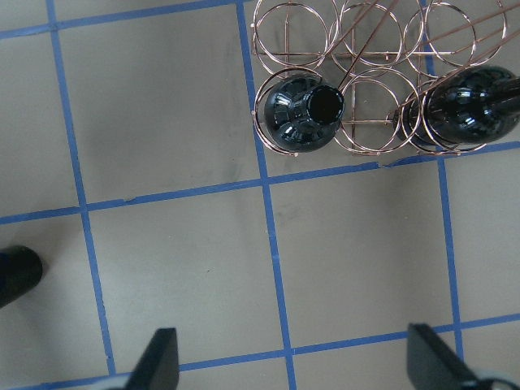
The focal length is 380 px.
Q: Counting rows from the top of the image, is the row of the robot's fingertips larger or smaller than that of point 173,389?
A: smaller
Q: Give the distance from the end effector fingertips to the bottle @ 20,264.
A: approx 17.6 in
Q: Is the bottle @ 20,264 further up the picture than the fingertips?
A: yes
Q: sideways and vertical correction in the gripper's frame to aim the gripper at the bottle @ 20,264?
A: left 12.5 in and down 2.5 in
